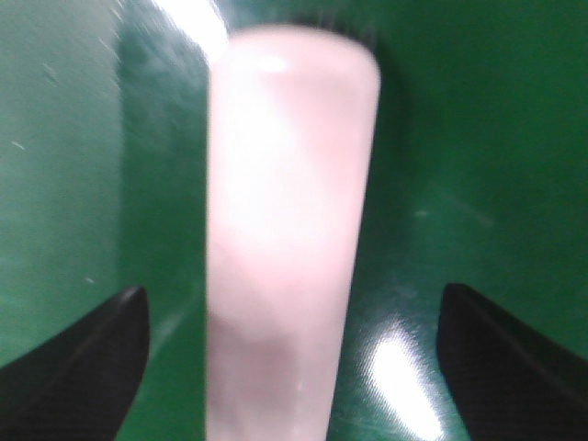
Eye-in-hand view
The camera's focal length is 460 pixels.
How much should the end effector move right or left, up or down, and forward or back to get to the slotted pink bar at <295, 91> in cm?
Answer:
Estimate: 0.0 cm right, 5.9 cm up and 0.0 cm forward.
